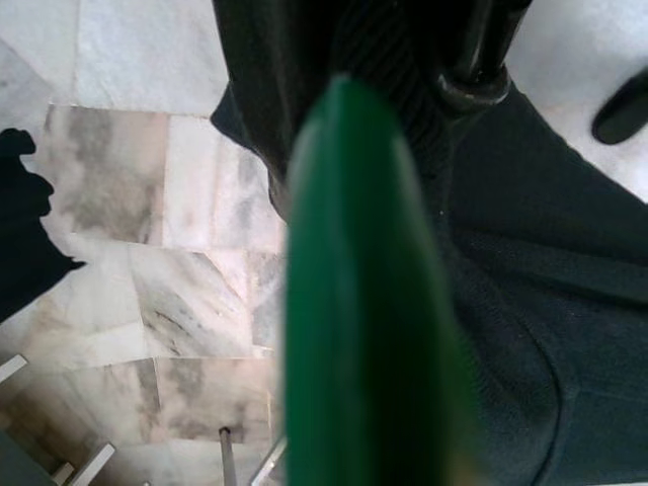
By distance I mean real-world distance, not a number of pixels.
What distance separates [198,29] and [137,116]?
0.229 m

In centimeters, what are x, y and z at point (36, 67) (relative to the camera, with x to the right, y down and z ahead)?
(-61.5, -39.7, 85.2)

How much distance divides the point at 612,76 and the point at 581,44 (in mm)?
72

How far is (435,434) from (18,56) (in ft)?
3.679

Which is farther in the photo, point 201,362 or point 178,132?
point 201,362

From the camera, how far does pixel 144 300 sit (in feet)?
3.437

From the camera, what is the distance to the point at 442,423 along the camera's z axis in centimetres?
8.1

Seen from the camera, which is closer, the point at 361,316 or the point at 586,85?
the point at 361,316

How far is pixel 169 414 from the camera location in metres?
1.210

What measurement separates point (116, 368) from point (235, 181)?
0.722m

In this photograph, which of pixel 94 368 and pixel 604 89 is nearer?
pixel 604 89

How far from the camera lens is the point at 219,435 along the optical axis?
3.930 ft

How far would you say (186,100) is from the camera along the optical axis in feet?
2.646

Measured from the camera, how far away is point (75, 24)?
2.606 ft

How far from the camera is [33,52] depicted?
840 mm

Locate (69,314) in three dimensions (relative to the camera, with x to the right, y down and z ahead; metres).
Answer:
(-0.722, 0.174, 1.132)

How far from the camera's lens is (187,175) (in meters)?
0.872
